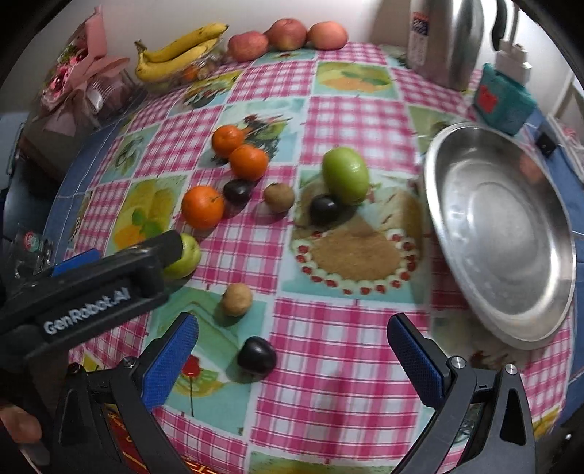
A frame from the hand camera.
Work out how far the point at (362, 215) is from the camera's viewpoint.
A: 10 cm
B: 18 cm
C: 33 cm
B
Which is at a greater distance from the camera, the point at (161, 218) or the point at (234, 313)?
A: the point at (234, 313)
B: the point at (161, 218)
B
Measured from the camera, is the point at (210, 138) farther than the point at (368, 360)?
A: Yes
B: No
A
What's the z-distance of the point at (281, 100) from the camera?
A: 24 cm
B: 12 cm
A
